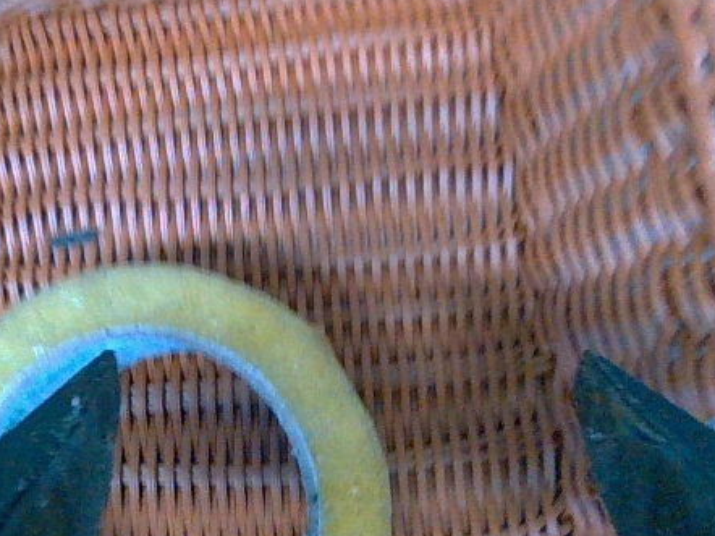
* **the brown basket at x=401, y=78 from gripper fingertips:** 13 cm.
